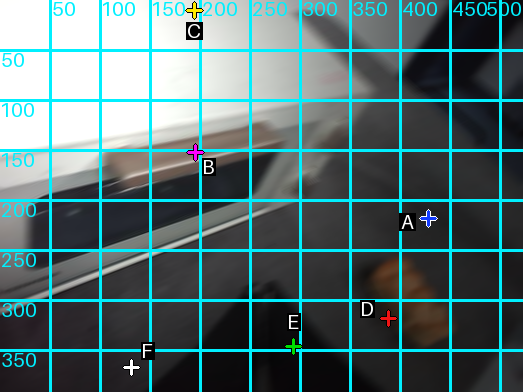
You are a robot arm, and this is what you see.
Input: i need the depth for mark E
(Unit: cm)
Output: 8.5 centimeters
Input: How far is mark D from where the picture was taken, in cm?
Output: 50.8 centimeters
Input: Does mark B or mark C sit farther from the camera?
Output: Mark C
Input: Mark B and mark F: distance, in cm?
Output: 20.5 centimeters
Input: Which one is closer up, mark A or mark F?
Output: Mark F
